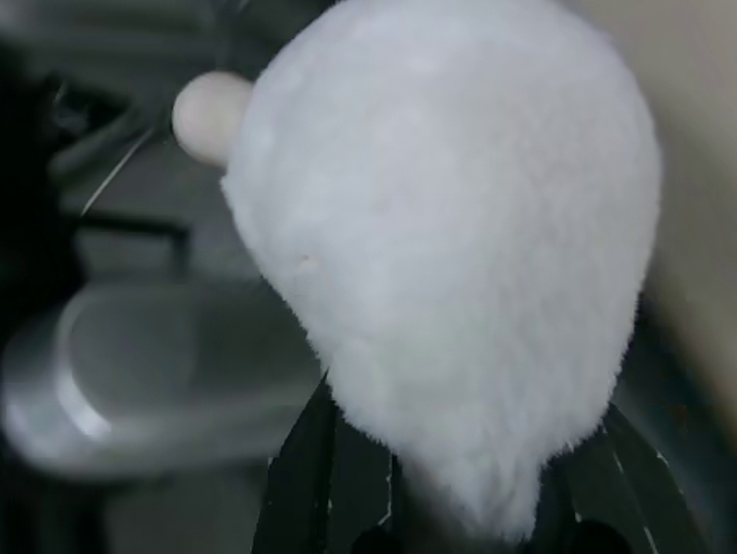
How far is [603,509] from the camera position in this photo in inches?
2.44

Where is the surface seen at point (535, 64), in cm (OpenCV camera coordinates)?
(1.7, -2.2, 6.5)

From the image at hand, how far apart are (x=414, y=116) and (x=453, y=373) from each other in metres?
0.025

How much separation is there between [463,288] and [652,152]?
29 mm

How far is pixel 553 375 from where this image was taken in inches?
2.61

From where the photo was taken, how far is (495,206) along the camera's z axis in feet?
0.199

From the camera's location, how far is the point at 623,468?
6.5cm

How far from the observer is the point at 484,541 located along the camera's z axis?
0.068 metres

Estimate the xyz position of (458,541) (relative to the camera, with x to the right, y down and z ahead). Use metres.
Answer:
(0.010, 0.028, 0.069)

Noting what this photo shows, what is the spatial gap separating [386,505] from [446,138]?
35 mm

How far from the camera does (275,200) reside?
0.234 ft

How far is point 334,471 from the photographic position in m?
0.064

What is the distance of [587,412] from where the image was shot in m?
0.068

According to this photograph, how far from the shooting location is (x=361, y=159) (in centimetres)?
6.3

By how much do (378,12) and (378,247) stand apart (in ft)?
0.095

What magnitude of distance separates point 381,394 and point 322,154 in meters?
0.025

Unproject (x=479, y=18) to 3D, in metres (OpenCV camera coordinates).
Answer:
(0.012, -0.027, 0.068)

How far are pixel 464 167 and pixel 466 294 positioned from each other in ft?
0.039
